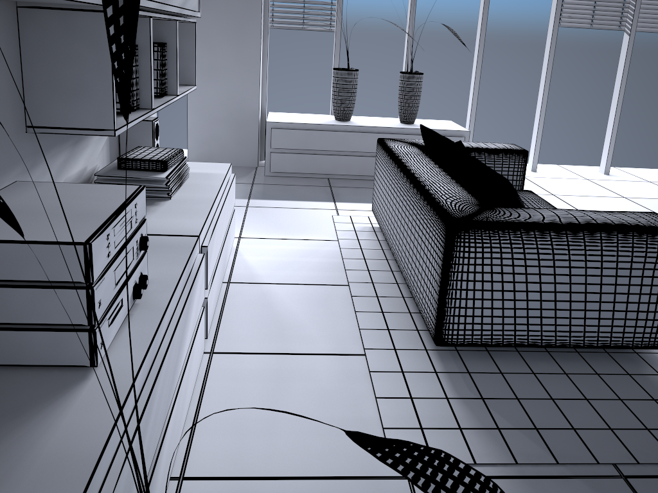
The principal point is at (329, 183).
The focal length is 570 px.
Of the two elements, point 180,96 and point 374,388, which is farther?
point 180,96

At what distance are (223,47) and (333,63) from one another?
38.6 inches

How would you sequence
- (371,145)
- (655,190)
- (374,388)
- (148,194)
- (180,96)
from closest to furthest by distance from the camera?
(374,388)
(148,194)
(180,96)
(371,145)
(655,190)

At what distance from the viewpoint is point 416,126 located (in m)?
4.72

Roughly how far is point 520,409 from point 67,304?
1431 millimetres

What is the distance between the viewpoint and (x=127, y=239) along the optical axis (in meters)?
1.34

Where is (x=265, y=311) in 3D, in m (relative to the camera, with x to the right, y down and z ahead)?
(-0.27, 0.54, 2.38)

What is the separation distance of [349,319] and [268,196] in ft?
6.09

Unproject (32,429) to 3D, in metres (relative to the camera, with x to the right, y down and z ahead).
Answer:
(-0.51, 0.42, 0.98)

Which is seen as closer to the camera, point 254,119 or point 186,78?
point 186,78

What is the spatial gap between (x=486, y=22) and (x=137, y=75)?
3.63 meters

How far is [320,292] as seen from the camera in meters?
2.59

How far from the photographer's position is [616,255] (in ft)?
6.58

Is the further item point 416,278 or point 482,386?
point 416,278

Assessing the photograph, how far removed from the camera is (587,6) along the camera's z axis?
5.18m

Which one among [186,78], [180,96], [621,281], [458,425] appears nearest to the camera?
[458,425]

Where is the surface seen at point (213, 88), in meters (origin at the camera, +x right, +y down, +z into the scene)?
(-0.97, -0.79, 4.74)

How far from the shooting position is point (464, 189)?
2.37 meters

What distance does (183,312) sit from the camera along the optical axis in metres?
1.53

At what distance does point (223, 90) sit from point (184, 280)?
330 cm

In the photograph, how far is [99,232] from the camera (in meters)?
1.14

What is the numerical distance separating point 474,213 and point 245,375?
38.8 inches

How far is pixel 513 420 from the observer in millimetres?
1778
